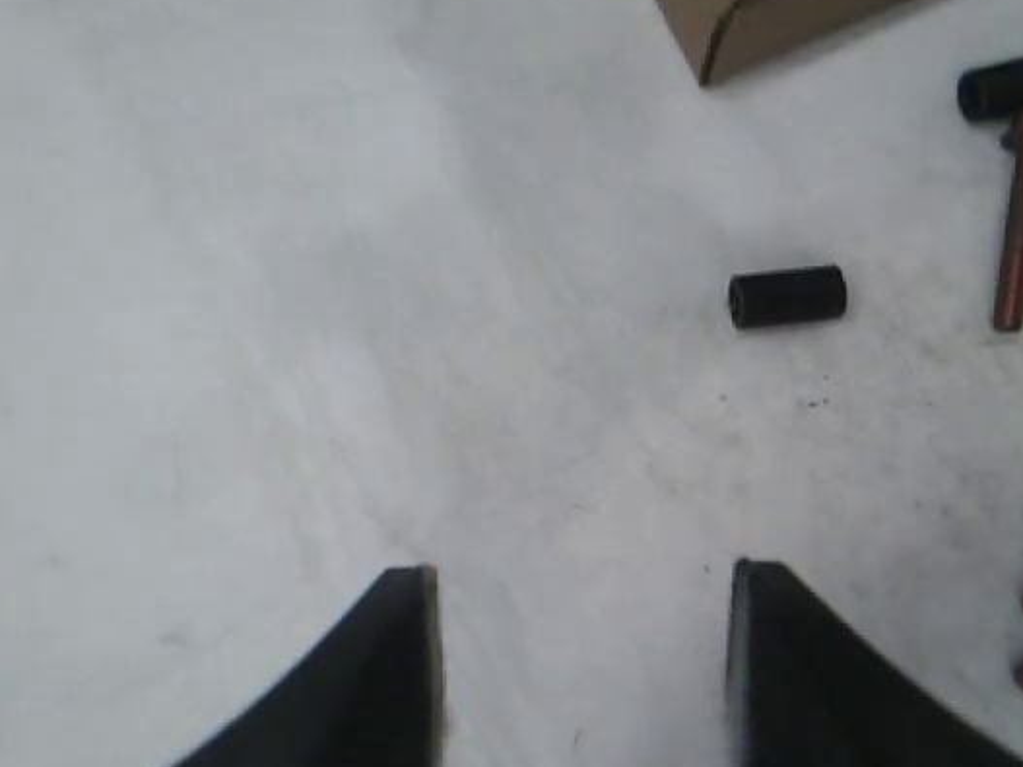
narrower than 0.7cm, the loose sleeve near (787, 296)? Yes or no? No
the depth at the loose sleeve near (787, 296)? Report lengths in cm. ~30.1cm
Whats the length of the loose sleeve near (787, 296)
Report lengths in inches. ~1.4in
